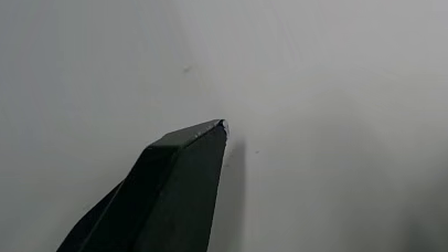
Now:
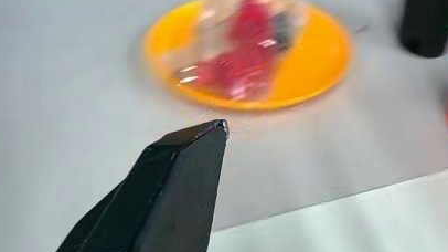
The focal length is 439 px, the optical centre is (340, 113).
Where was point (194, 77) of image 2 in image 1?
out of view
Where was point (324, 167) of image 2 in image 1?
out of view
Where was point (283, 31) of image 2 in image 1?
out of view
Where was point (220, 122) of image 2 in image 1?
on the gripper
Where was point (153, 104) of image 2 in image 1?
out of view
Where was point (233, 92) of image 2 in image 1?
out of view
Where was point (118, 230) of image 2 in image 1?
on the gripper
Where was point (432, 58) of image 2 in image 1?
out of view
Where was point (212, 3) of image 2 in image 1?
out of view
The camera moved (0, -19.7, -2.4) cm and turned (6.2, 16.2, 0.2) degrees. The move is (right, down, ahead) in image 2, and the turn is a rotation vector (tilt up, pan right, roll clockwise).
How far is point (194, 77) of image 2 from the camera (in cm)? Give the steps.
In image 1: out of view, so can't triangulate
Estimated depth ~ 34.8 cm
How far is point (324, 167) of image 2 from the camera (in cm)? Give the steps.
In image 1: out of view, so can't triangulate
Estimated depth ~ 31.6 cm
